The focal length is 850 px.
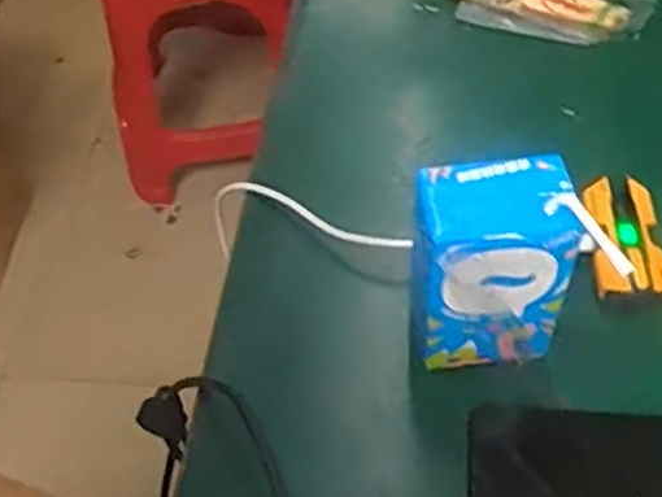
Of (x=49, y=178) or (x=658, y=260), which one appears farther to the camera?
(x=49, y=178)

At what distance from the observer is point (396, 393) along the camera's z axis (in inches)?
16.78

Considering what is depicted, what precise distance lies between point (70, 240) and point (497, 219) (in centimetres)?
133.7

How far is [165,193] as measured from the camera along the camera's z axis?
163.4cm

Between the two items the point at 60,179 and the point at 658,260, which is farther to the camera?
the point at 60,179

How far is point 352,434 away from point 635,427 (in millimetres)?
137

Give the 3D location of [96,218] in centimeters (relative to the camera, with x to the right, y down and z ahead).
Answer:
(-43.1, -5.4, 160.4)

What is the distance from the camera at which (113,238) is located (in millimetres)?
1585

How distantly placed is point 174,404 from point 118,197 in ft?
3.965

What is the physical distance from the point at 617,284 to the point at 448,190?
0.129 m

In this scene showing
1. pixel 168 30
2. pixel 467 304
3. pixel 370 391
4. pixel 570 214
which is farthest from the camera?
pixel 168 30

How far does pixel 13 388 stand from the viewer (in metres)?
1.381

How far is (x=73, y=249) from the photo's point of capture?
1.566 meters

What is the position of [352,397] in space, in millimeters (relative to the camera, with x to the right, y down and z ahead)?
(11, 76, 432)

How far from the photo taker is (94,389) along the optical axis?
139.4cm

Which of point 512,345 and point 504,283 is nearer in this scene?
point 504,283

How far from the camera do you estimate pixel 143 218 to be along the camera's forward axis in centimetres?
159.9

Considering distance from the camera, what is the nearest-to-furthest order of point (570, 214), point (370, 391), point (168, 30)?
point (570, 214) < point (370, 391) < point (168, 30)

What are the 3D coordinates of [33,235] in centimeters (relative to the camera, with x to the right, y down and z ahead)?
(-53.0, -2.2, 155.6)

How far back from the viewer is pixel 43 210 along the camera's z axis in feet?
5.178

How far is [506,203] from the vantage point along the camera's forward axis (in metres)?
0.351

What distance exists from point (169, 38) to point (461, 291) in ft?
4.876

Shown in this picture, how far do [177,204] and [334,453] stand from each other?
120.1 centimetres
